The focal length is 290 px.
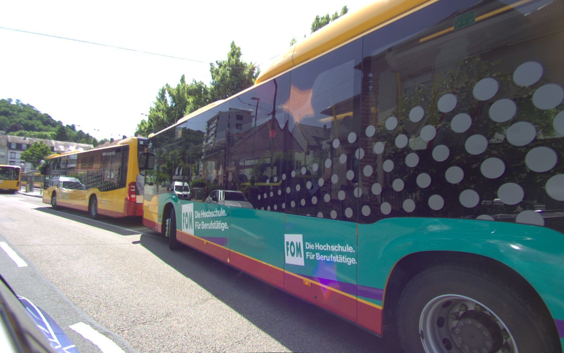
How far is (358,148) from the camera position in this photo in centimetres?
255

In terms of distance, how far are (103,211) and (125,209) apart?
2585 millimetres

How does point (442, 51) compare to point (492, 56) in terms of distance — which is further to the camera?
point (442, 51)

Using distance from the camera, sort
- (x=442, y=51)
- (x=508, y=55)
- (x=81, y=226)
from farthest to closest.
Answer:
(x=81, y=226) > (x=442, y=51) > (x=508, y=55)

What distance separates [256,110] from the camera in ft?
12.7

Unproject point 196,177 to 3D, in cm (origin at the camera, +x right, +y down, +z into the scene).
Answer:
(-192, 4, 699)

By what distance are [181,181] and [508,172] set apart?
5.82 m

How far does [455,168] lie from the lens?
1913 mm

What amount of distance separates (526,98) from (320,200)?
434 centimetres

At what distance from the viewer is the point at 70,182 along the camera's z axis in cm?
1388

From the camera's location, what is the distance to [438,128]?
6.83ft

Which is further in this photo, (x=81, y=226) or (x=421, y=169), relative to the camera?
(x=81, y=226)

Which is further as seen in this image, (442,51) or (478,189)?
(442,51)

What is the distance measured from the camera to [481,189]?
1749 mm

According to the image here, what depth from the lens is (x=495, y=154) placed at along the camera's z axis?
1.75m

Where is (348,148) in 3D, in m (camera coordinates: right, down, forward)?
(0.64, -0.24, 2.63)

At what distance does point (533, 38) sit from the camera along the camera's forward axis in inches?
64.1

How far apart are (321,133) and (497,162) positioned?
4.34 meters

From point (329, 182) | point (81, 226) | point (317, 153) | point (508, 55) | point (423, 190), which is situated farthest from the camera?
point (81, 226)

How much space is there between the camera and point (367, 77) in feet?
8.35

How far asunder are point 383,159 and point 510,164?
81 cm

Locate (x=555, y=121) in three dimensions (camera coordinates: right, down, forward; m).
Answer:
(1.49, -0.28, 1.57)

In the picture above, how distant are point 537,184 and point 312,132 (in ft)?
15.4
